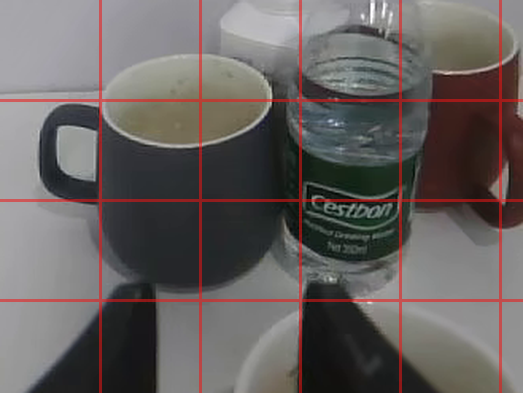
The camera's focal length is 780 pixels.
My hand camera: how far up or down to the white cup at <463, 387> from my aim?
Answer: Approximately 8.5 centimeters down.
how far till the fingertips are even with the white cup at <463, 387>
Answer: Looks like 9.3 centimeters.
